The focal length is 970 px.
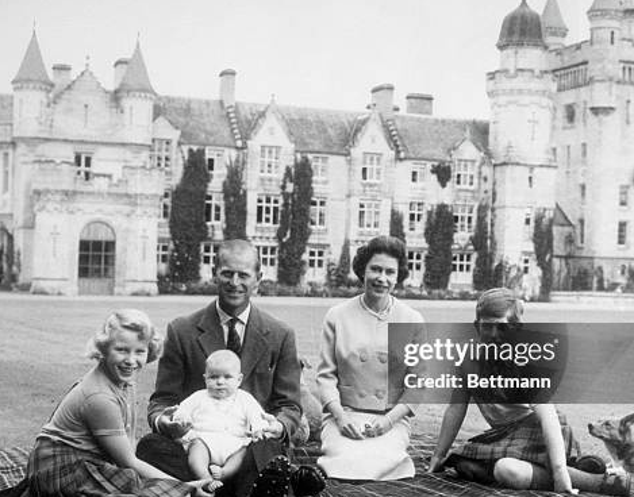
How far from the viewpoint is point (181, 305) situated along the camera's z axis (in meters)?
8.44

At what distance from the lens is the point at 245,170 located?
583 inches

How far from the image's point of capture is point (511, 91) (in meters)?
10.3

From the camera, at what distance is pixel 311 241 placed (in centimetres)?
1146

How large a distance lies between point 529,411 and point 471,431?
227 centimetres

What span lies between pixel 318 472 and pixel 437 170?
9.32 m

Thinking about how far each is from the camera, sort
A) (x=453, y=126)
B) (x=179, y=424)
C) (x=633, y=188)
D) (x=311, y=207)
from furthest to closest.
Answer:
(x=633, y=188) → (x=311, y=207) → (x=453, y=126) → (x=179, y=424)

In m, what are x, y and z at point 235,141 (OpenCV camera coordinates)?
(-1.12, -1.48, 13.38)

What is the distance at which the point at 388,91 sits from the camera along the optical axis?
27.2ft

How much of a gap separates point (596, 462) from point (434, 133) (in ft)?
23.6

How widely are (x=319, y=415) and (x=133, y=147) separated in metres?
6.38

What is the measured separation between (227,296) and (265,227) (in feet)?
25.3

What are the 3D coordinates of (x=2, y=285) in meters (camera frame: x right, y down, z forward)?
(-2.82, 0.33, 8.66)

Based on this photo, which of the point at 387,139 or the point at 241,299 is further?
the point at 387,139

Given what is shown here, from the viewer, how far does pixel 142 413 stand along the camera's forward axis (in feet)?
24.0

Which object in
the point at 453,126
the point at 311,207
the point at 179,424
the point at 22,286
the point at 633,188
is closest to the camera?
the point at 179,424

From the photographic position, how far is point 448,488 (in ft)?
16.0

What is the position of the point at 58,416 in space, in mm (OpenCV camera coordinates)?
(-1094, 713, 4093)

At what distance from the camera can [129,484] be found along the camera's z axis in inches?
160

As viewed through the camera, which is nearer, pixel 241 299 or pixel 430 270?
pixel 241 299

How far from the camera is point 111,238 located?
9205mm

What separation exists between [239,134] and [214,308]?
7714 millimetres

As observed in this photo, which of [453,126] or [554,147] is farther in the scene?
[554,147]
